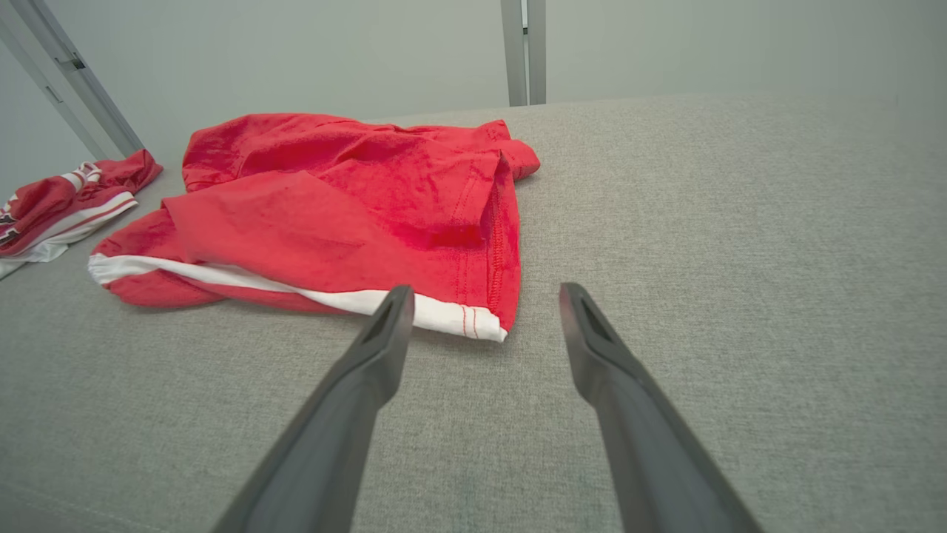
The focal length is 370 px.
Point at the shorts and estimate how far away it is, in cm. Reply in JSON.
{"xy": [340, 207], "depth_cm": 23.2}
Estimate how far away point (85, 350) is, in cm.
24.2
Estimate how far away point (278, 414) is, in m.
0.191
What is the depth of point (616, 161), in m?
0.300
